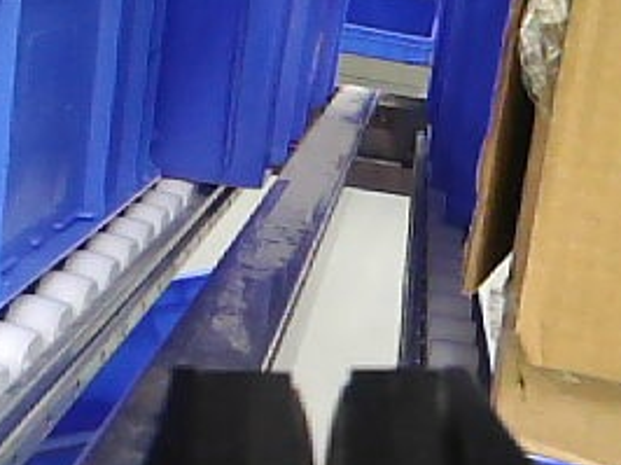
1. How far does the camera sit from the spot at pixel (496,19) (cm)?
Roughly 67.9 cm from the viewpoint.
2. Identify the one closer to the camera: the spot at pixel (169,363) or the spot at pixel (449,407).
The spot at pixel (449,407) is the nearer one.
3. What depth does the camera see the spot at pixel (3,361) at (cm)?
The depth is 43.6 cm.
4. Can you tell if the spot at pixel (479,50) is more than 100 cm away from the camera? Write 1 for yes and 0 for no.
0
